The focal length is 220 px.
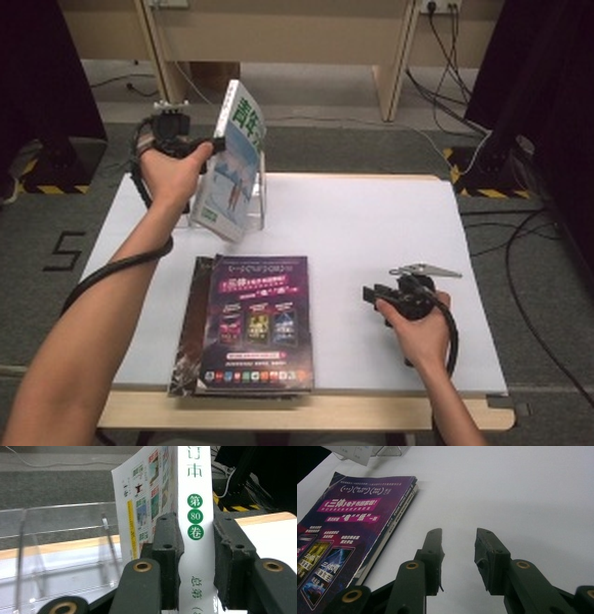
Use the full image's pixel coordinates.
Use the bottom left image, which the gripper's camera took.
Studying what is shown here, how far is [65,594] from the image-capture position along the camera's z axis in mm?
326

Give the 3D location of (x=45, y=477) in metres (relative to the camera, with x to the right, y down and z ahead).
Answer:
(-0.628, -0.328, 1.433)

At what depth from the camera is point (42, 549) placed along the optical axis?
1.210 ft

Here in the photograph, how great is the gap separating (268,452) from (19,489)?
5.002ft

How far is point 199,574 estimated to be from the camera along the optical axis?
94 millimetres

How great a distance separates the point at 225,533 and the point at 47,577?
31.2 cm

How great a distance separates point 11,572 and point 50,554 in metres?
0.052

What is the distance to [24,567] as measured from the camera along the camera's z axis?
0.216m

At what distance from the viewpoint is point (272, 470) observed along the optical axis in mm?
1328

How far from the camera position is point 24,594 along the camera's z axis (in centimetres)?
20.6

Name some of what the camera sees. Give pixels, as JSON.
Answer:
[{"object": "empty clear stand", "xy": [36, 546]}]

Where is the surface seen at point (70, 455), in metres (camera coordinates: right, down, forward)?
(-0.547, -0.527, 1.612)

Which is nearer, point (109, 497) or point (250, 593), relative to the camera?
point (250, 593)

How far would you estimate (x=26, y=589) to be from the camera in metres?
0.217

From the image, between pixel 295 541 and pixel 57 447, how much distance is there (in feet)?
5.456

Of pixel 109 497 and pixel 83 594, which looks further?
pixel 109 497

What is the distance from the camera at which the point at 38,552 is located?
0.301m

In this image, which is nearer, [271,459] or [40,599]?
[40,599]
